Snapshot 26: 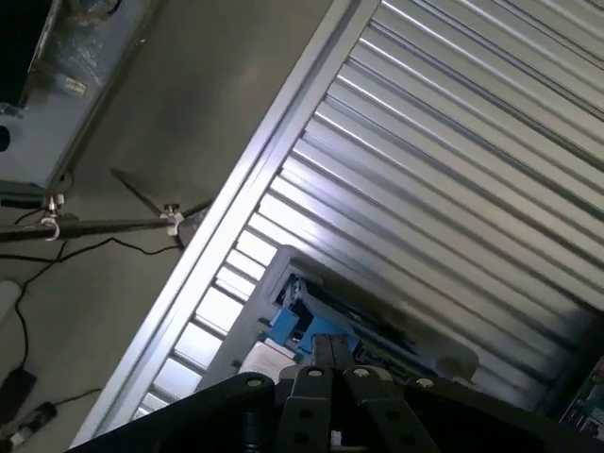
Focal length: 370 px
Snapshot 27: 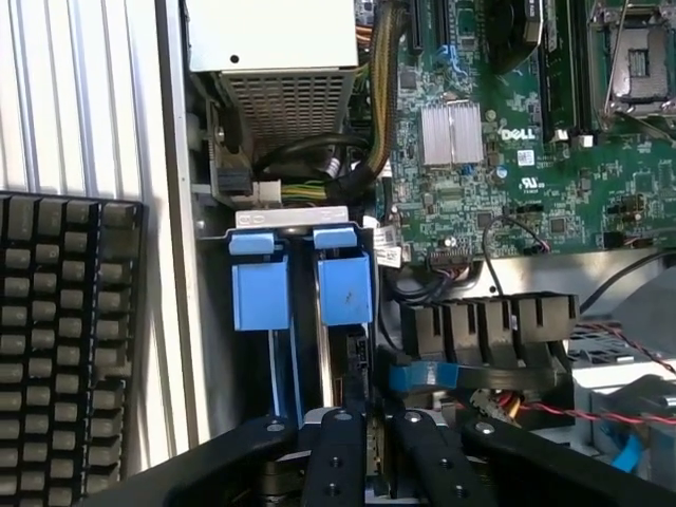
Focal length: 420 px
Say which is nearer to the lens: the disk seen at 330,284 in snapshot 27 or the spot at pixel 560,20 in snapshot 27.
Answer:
the disk seen at 330,284 in snapshot 27
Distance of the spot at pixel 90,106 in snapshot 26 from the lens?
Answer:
1.020 m
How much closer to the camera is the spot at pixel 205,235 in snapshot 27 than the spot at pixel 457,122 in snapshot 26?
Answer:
0.177 m
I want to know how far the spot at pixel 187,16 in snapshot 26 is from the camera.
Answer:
1.162 m
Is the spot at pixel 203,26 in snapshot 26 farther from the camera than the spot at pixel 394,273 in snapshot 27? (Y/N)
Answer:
Y
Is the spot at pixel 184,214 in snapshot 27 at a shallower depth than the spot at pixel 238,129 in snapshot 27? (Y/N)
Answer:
Y
